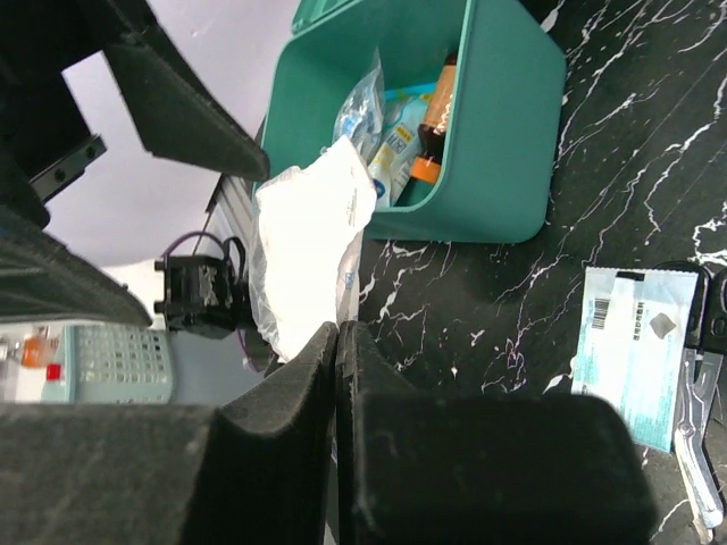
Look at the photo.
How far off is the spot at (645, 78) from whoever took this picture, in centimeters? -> Roughly 28.0 centimeters.
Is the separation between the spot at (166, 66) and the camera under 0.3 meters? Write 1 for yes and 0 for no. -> 1
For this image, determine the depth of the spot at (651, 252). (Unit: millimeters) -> About 264 millimeters from the camera.
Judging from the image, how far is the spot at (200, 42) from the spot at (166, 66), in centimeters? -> roughly 49.9 centimeters
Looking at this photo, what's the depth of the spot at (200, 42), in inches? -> Roughly 24.0 inches from the viewpoint.
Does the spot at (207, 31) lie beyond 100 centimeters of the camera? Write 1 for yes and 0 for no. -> 0
